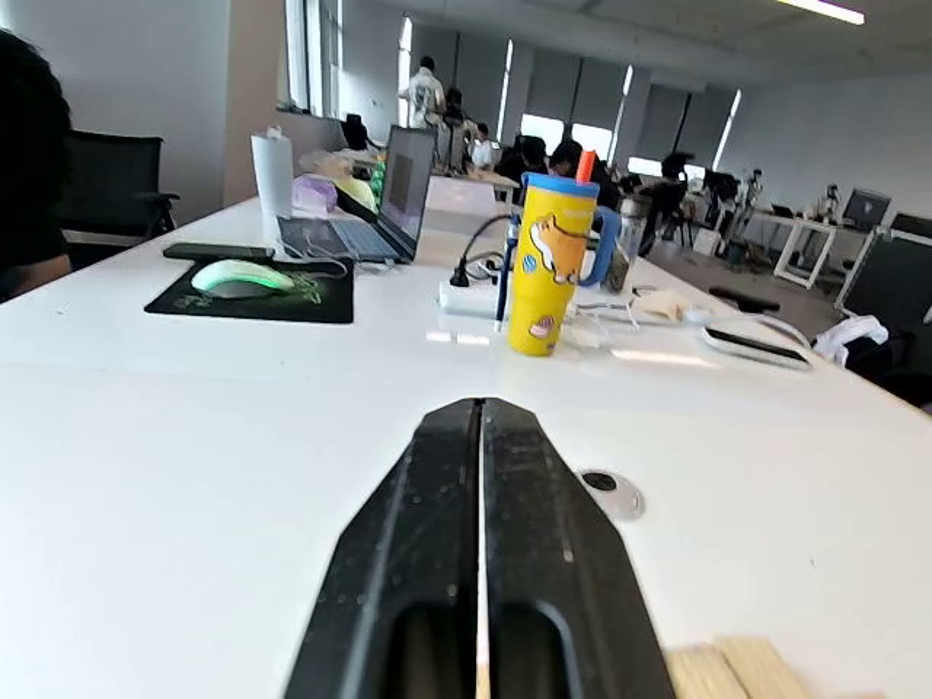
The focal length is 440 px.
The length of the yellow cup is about 206 millimetres.
